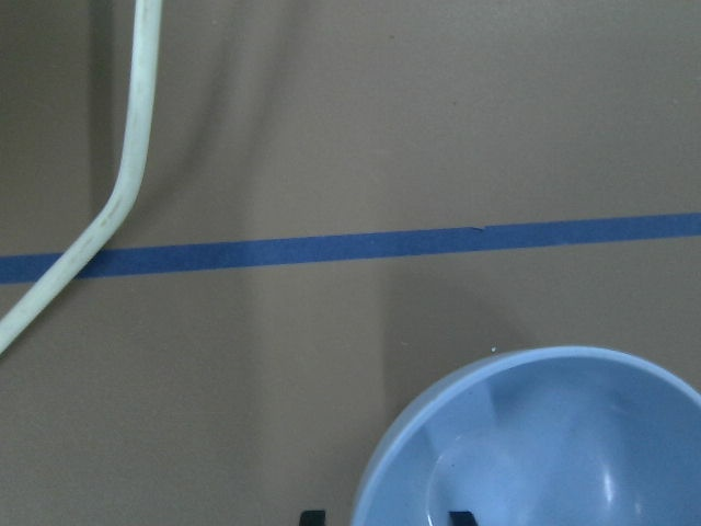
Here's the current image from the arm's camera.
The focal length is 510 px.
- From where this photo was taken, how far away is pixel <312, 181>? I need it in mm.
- 196 millimeters or so.
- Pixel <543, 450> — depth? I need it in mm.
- Its depth is about 193 millimeters.
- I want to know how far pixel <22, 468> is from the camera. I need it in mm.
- That's 174 millimeters.
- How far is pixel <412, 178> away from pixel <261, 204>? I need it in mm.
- 60 millimeters or so.
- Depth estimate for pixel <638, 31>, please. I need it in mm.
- I'd estimate 217 millimeters.
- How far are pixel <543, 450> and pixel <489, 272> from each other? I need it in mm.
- Best guess: 71 millimeters.
